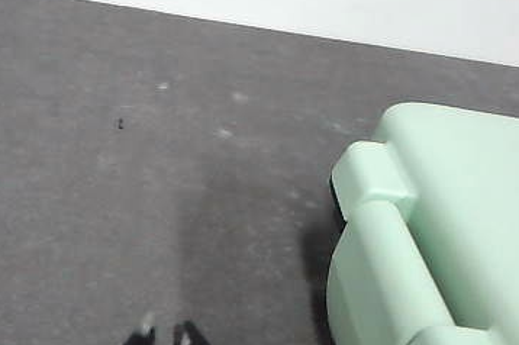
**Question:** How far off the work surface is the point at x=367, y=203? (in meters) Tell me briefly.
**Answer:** Its height is 0.075m.

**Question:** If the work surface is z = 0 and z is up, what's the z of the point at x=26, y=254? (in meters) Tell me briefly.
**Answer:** It's 0.000m up.

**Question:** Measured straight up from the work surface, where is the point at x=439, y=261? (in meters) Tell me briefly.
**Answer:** Its height is 0.076m.

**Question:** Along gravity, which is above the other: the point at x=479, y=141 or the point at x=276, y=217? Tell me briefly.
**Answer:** The point at x=479, y=141 is higher.

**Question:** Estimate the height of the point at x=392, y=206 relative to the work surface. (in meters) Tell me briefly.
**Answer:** It's 0.077m up.

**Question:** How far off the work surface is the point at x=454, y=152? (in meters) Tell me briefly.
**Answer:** Its height is 0.090m.

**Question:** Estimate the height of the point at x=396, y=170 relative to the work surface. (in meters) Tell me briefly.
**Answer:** It's 0.082m up.

